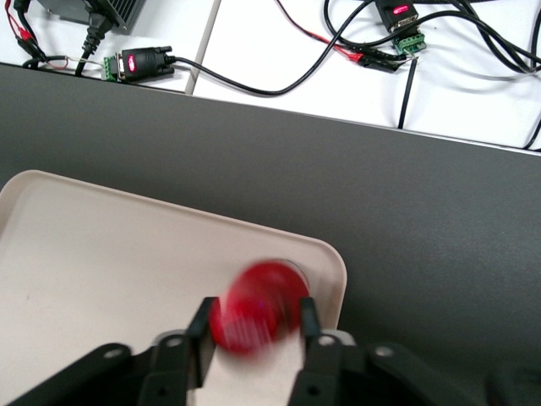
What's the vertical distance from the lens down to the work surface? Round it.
about 31 cm
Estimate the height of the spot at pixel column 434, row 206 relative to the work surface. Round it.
about 0 cm
